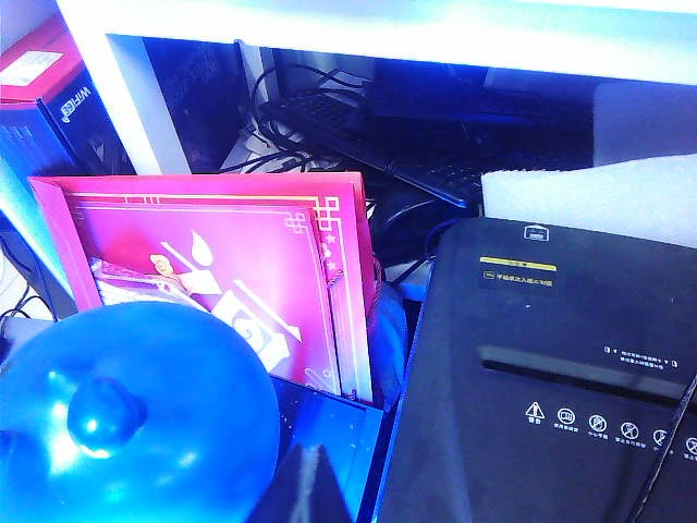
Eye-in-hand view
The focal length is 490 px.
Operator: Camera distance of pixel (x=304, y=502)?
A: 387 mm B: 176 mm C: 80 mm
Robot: C
